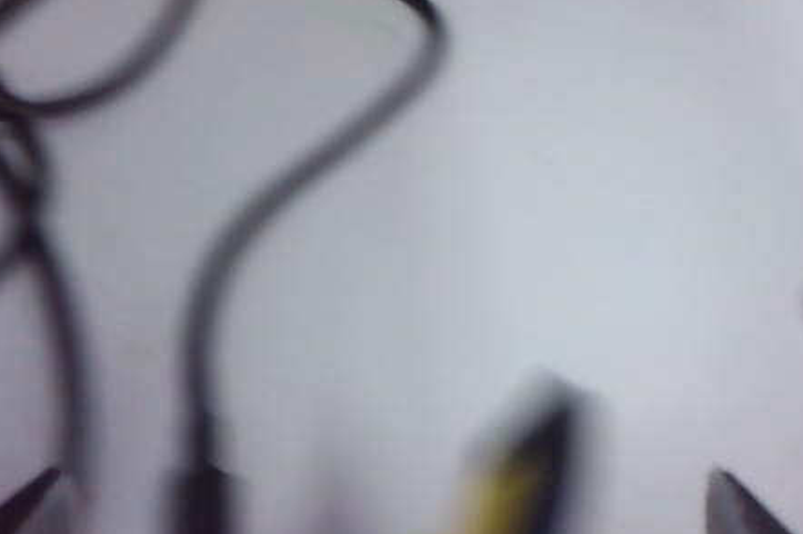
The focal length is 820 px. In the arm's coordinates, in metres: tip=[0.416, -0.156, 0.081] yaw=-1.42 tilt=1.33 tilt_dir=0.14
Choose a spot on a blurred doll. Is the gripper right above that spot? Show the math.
Blurred doll: pixel (498, 505)
Spot straight below the gripper: (388, 532)
Gap right in the image ≈ 0.013 m
Gap up in the image ≈ -0.001 m
Image right, in the arm's axes = (cos(yaw), sin(yaw)) = (cos(-1.42), sin(-1.42)) = (0.150, -0.989)
Image up, in the arm's axes = (-sin(yaw), cos(yaw)) = (0.989, 0.150)
Move = gap right × image right + gap up × image up = 0.013 × (0.150, -0.989) + (-0.001) × (0.989, 0.150) = (0.001, -0.013) m
Target = tip + move = (0.416, -0.156) + (0.001, -0.013) = (0.417, -0.169) m
Length of the move = √(0.001² + (-0.013)²) = 0.013 m
Lined up (within 0.02 m)? 0.013 < 0.02, so yes
